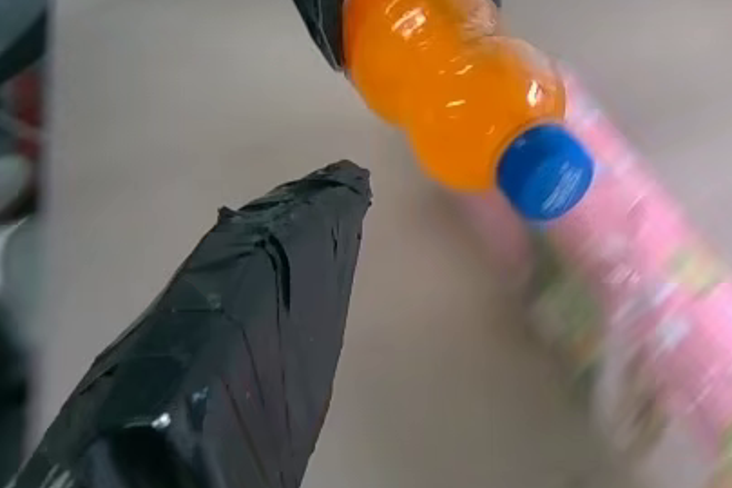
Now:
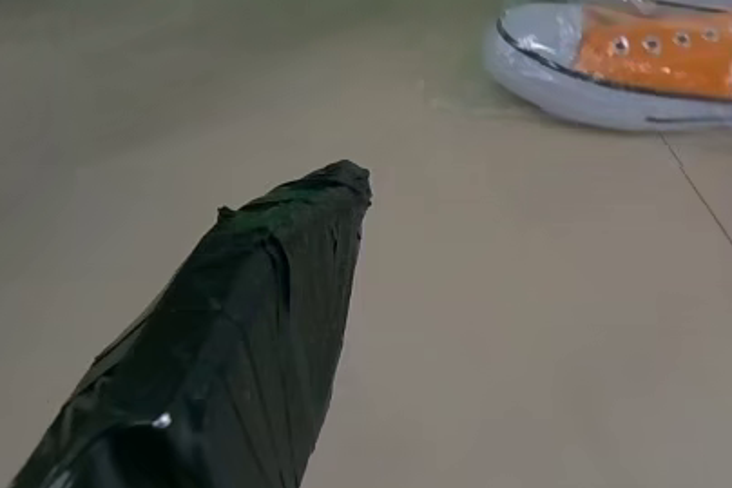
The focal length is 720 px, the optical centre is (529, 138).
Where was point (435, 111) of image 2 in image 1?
out of view
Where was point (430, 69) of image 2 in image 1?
out of view
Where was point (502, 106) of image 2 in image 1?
out of view
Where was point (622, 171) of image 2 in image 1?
out of view
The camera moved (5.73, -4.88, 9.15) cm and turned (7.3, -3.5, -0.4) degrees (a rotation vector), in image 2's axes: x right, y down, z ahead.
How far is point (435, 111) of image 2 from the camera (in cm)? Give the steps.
In image 1: out of view, so can't triangulate
Depth by eye: about 39.5 cm
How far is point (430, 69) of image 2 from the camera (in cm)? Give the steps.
In image 1: out of view, so can't triangulate
Depth by eye: about 42.1 cm
